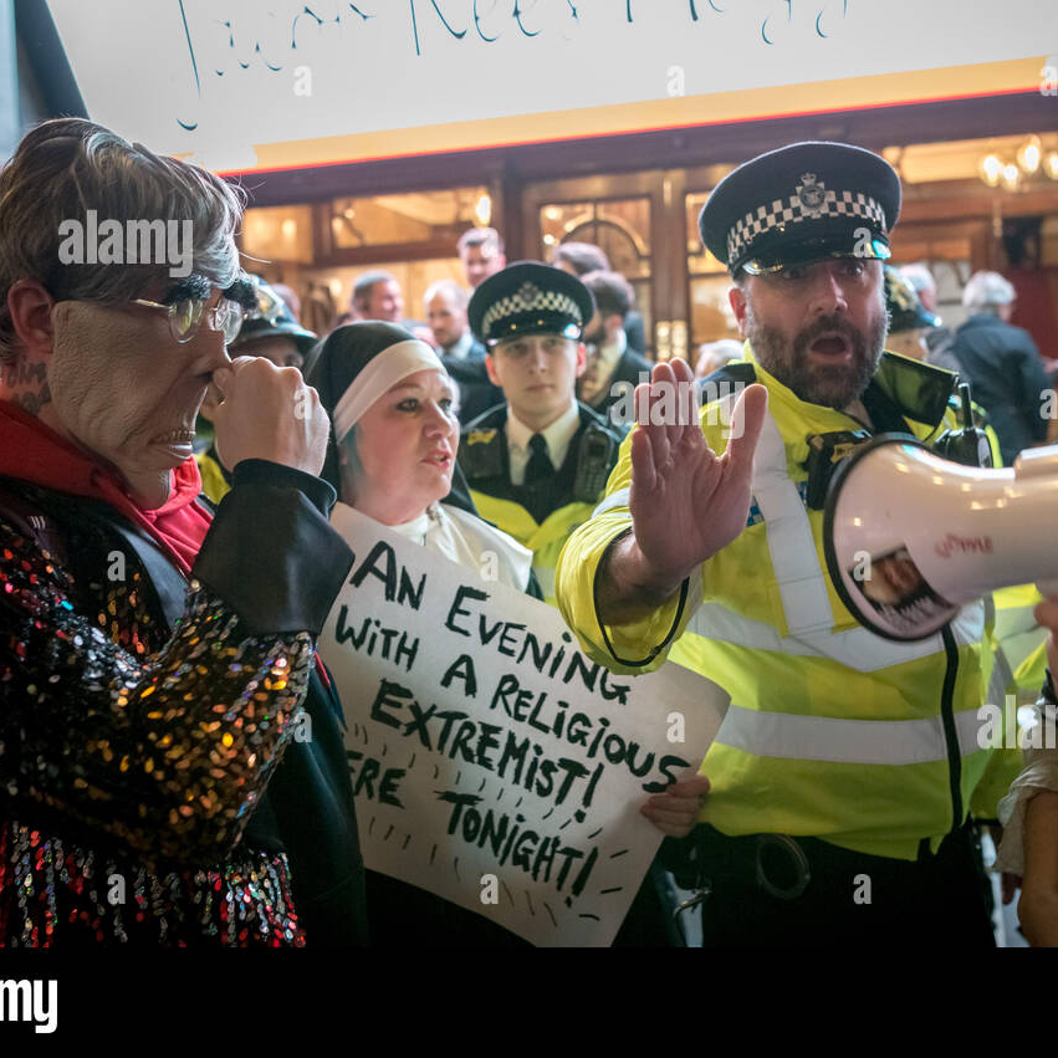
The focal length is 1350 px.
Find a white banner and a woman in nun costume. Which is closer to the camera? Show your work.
White banner: at (500, 741), depth ≈ 155.9 cm
Woman in nun costume: at (444, 520), depth ≈ 184.6 cm
Comparison: 155.9 < 184.6
Answer: white banner
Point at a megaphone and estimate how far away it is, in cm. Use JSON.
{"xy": [1015, 529], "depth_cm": 106.9}
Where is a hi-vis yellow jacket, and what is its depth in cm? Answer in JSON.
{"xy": [808, 654], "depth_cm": 144.0}
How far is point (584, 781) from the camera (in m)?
1.53
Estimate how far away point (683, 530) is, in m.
1.24
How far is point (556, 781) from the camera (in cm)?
153.6
